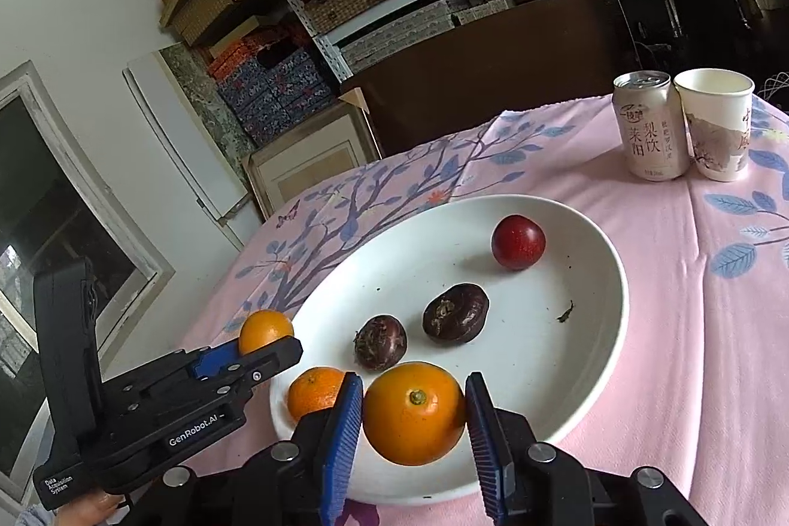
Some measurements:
Question: Which half of the photo should I crop off to keep the red fruit seen at (517, 237), left or right?
Answer: left

Question: Starting from the middle of the photo, should the arm slide left or right to avoid the white plate seen at (547, 369)?
Answer: left

Question: Poking the red fruit seen at (517, 237) so it moves toward the image's vertical centre line: left or right side?
Answer: right

Question: With only the camera's flash as light, would the red fruit seen at (517, 237) receive more flash light than the orange seen at (413, 407)?
Answer: no

